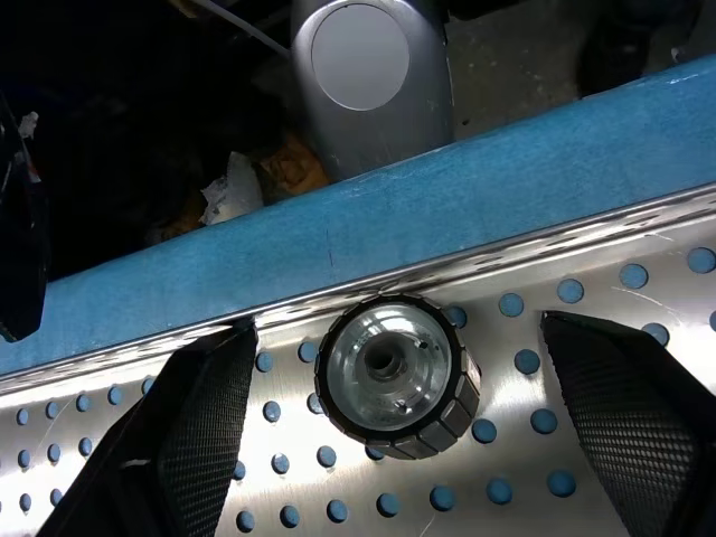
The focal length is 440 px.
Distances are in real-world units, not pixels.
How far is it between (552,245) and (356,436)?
71 millimetres

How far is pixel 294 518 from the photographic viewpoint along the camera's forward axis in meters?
0.129

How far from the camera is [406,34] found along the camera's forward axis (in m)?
0.242

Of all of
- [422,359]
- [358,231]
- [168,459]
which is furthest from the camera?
[358,231]

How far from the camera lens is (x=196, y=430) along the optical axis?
0.235ft

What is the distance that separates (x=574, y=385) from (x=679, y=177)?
2.34 inches

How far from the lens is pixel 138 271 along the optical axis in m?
0.148

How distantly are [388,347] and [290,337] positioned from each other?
1.55 inches

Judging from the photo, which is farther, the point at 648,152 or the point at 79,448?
the point at 79,448

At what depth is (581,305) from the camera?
0.374 feet

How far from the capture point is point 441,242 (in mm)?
123

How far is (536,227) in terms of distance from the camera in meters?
0.117

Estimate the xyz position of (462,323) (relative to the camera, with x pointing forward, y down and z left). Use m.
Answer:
(0.123, 0.015, -0.029)

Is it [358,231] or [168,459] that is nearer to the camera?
[168,459]

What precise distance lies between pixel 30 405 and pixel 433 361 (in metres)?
0.164

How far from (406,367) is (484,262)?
0.126 feet

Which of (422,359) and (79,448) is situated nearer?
(422,359)

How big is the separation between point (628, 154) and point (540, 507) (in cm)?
9.1

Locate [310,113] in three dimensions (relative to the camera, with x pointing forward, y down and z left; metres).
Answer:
(0.286, -0.101, 0.031)

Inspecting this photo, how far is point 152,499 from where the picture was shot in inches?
2.39

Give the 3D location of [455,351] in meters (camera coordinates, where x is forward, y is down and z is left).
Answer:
(0.102, 0.019, -0.022)

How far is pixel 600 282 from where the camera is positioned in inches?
4.49

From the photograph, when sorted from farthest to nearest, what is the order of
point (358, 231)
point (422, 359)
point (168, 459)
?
point (358, 231) > point (422, 359) > point (168, 459)
